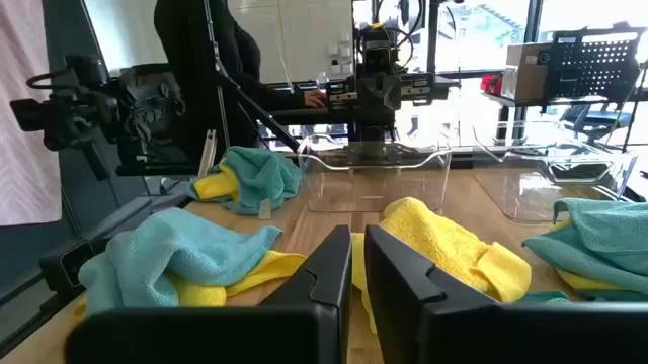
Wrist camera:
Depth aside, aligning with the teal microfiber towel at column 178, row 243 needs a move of 155 mm to the left and 108 mm down.
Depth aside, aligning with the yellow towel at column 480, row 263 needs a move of 126 mm to the right and 118 mm down.
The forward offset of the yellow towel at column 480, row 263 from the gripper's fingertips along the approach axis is 158 mm.
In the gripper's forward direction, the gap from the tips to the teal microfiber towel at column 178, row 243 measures 175 mm.
